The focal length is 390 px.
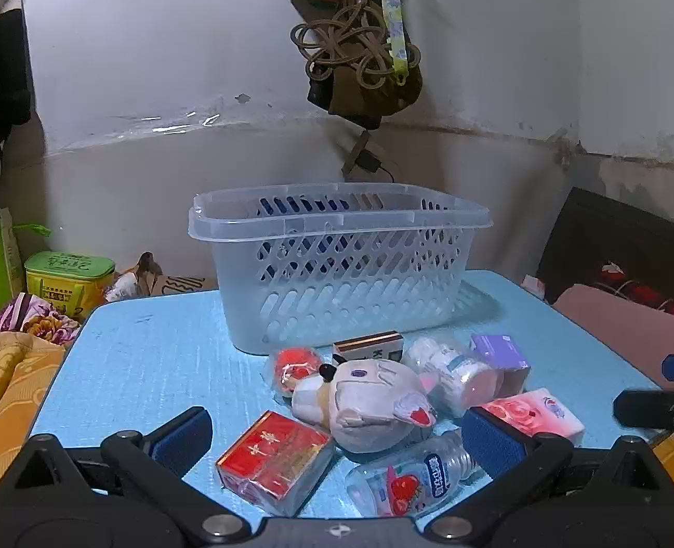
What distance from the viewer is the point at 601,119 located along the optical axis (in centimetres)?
107.7

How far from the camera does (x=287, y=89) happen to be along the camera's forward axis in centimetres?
100.1

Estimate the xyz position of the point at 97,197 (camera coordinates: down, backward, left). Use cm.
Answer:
(-24.5, -96.9, 69.8)

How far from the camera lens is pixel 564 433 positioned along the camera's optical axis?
0.207m

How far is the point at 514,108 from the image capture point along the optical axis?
1.137 metres

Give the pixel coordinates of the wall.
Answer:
(250, 49)

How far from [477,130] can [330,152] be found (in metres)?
0.488

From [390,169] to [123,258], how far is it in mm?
836

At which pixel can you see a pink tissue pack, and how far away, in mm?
(539, 413), 227 mm

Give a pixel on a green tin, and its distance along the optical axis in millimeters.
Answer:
[68, 278], 863 millimeters

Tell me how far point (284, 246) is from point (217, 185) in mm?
841

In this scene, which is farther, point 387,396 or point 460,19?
point 460,19

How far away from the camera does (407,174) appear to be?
1.153 metres

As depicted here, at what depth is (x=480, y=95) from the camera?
110.6cm

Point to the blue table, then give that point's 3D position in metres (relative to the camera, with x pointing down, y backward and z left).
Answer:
[144, 358], at (0.076, -0.329, 0.183)

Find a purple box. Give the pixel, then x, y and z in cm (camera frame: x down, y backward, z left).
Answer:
[499,355], at (6.1, -27.9, -12.7)

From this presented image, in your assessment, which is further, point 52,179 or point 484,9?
point 484,9

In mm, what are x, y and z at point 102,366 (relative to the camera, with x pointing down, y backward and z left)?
(81, -311, 223)

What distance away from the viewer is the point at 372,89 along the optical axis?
31.79 inches

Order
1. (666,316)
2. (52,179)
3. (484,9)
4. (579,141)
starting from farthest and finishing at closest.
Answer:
(579,141) → (484,9) → (52,179) → (666,316)

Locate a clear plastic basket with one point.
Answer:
(337, 265)

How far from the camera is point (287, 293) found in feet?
1.050

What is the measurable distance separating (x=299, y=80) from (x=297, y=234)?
0.885 metres
